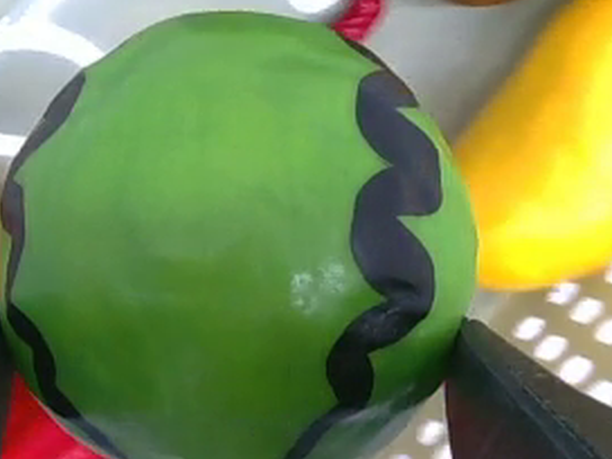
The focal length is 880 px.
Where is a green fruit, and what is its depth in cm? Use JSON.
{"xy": [237, 221], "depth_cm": 11.4}
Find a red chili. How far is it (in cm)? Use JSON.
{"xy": [361, 16], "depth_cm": 25.7}
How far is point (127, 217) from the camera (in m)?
0.117
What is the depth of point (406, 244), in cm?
11.9
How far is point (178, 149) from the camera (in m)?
0.117
